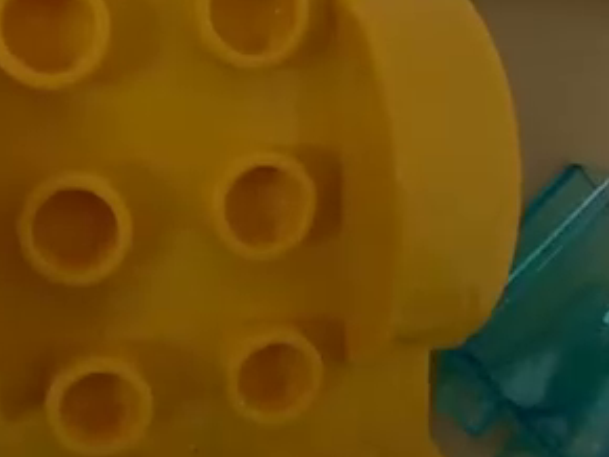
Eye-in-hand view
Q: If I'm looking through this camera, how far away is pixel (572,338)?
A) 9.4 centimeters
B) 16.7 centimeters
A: A) 9.4 centimeters
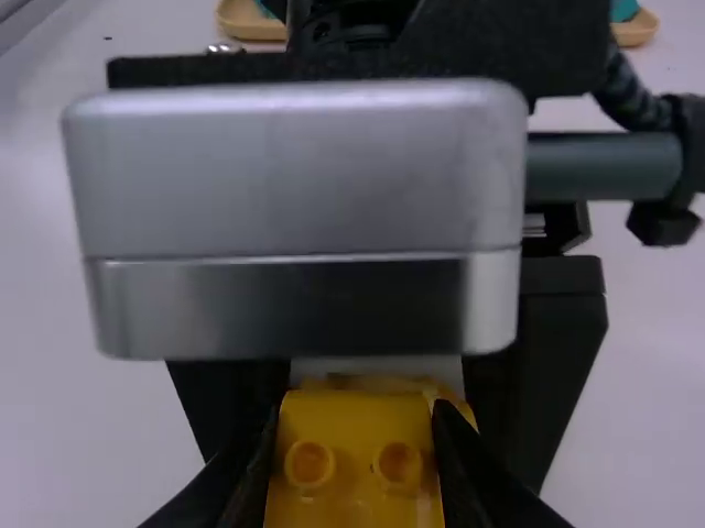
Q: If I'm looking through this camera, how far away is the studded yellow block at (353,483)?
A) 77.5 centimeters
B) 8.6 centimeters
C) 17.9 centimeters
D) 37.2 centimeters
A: B) 8.6 centimeters
